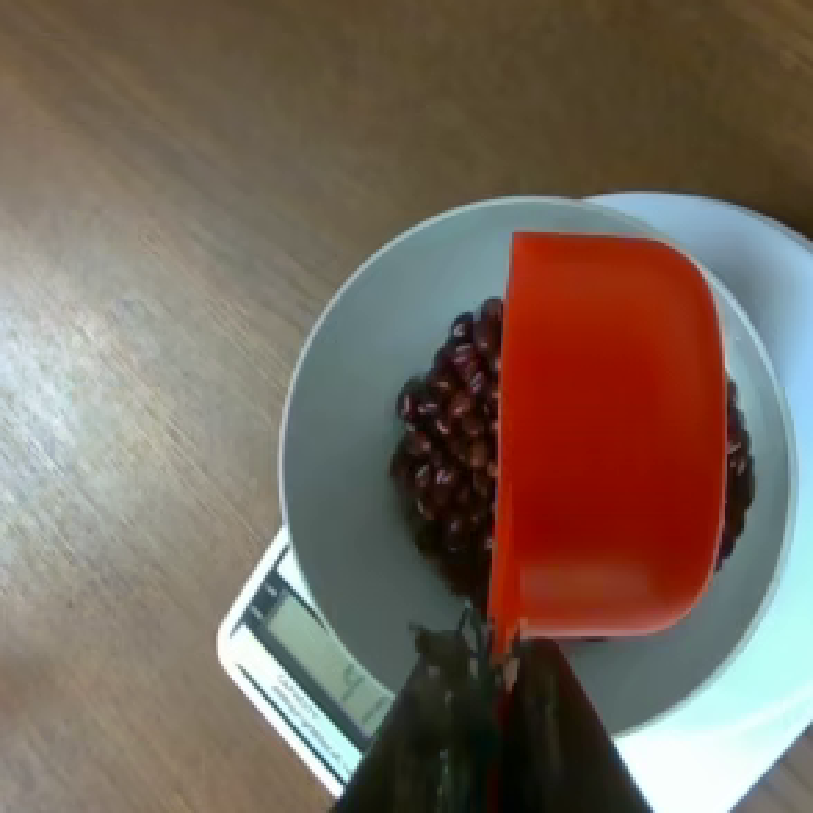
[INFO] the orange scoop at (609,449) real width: 3 centimeters
